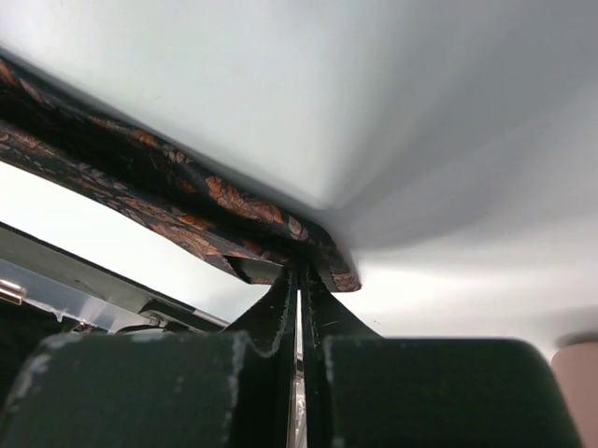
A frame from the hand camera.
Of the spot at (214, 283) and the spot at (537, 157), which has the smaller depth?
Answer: The closer one is the spot at (537, 157).
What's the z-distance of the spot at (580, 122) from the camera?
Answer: I'd estimate 0.081 m.
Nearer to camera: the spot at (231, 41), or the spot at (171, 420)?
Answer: The spot at (171, 420) is in front.
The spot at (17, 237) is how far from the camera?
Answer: Somewhere near 0.283 m.
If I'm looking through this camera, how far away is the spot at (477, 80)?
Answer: It's about 0.080 m away.
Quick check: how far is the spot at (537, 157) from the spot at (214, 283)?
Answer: Approximately 0.208 m.
